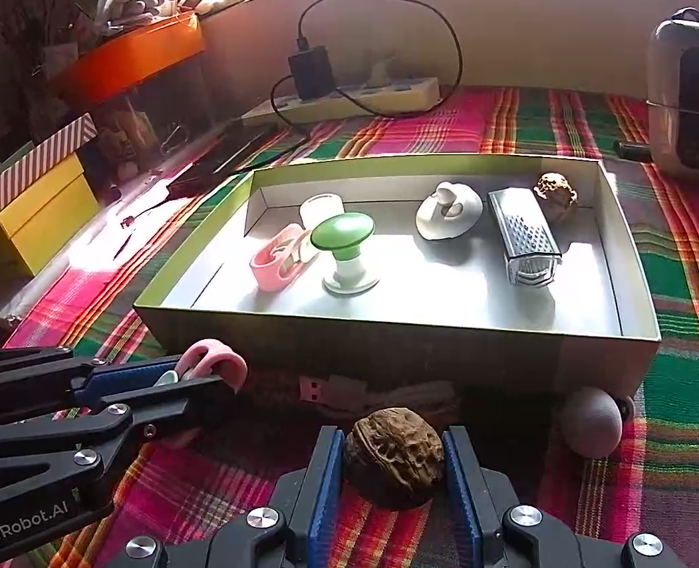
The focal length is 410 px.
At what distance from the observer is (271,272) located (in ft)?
0.744

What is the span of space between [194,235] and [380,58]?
0.425m

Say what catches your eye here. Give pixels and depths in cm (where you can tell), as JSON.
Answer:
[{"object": "grey ball", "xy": [591, 424], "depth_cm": 11.1}, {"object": "USB cable", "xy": [365, 394]}, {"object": "grater", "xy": [525, 237], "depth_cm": 18.3}, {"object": "brown walnut", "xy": [395, 467], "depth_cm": 9.9}, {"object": "yellow box", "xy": [36, 204]}, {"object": "power strip", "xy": [352, 98], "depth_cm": 45.7}]

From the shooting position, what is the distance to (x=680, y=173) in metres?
0.234

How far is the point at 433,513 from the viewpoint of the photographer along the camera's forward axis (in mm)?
122

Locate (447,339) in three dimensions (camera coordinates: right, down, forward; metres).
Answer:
(0.035, 0.019, 0.140)

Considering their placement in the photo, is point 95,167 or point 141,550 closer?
point 141,550

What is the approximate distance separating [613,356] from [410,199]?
180 mm

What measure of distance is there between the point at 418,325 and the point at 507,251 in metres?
0.071

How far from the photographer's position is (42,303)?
33.8 centimetres

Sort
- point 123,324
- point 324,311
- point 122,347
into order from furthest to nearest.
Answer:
point 123,324, point 122,347, point 324,311

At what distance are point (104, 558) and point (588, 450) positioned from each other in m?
0.206

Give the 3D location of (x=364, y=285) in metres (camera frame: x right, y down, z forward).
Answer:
(0.008, 0.001, 0.216)

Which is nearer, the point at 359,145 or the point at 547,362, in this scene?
the point at 547,362

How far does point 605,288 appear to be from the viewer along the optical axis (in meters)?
0.176

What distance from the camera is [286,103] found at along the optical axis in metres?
0.506

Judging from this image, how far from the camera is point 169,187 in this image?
0.412 metres

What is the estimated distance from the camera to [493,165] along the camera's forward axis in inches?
9.32
